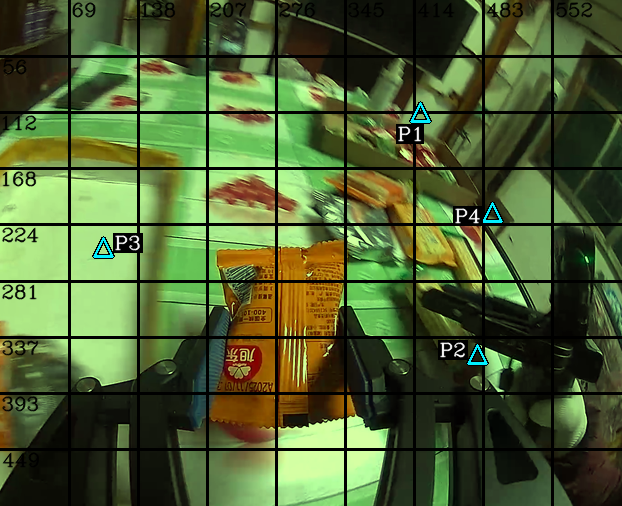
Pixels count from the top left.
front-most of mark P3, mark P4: mark P3
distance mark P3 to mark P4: 1.86 m
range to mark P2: 0.25 m
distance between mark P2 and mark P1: 2.21 m
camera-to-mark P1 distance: 1.95 m
